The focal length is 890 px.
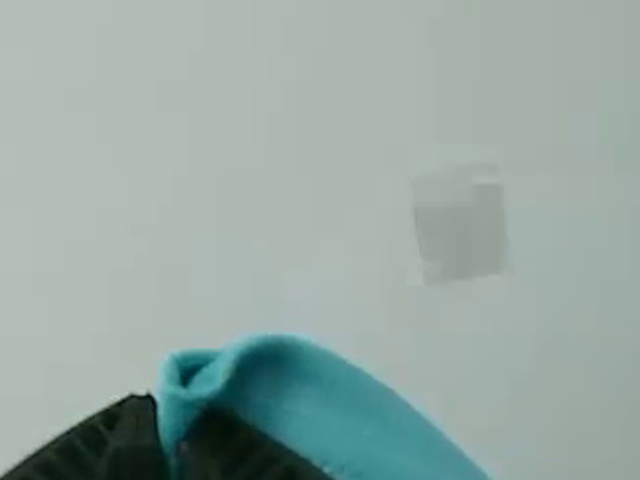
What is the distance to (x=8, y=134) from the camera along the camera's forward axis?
1.683 feet

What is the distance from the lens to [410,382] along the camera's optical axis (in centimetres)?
57.6

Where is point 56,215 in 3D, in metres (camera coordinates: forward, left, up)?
(0.523, 0.159, 0.015)

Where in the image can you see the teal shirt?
[280, 400]

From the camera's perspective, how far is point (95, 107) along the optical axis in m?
0.522

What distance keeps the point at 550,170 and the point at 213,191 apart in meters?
0.211

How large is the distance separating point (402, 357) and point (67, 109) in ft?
0.850

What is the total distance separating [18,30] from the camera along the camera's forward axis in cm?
51.0

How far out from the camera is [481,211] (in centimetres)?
57.3

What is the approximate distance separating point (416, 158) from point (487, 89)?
6.0cm

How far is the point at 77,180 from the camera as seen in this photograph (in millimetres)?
523

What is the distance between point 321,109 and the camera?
54.9 cm

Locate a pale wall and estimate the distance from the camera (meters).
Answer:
[182, 36], 0.529 meters

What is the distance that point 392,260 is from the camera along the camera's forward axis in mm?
566

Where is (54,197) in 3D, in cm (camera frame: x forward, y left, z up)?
(52.1, 15.9, 2.6)

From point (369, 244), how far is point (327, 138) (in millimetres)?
71
